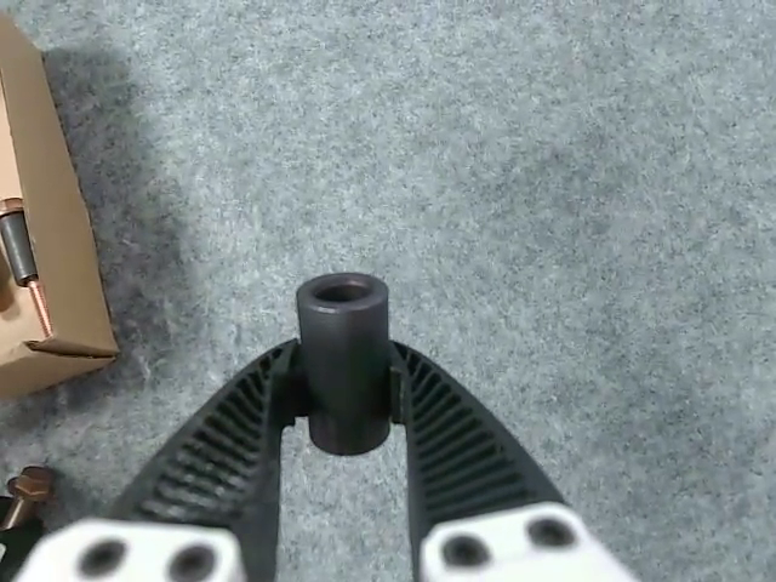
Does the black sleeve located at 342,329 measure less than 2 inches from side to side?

yes

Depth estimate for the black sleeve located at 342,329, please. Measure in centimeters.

11.8 centimeters

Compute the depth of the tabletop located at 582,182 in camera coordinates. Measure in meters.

0.274 meters

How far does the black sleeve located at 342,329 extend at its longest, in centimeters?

4.3 centimeters

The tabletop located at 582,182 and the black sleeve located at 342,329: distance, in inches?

7.9 inches

